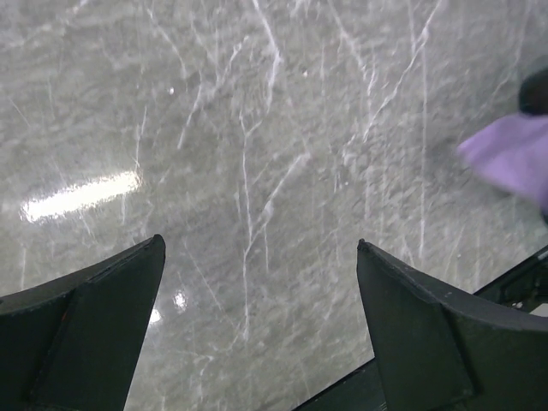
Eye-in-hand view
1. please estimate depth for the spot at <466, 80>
The spot at <466, 80> has a depth from the camera of 55.6 cm.
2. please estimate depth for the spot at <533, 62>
The spot at <533, 62> has a depth from the camera of 62.0 cm.
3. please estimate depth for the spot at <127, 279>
The spot at <127, 279> has a depth from the camera of 11.2 cm.
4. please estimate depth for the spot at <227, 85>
The spot at <227, 85> has a depth from the camera of 40.8 cm.
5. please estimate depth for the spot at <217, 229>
The spot at <217, 229> has a depth from the camera of 40.3 cm.
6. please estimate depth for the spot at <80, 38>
The spot at <80, 38> has a depth from the camera of 35.0 cm.
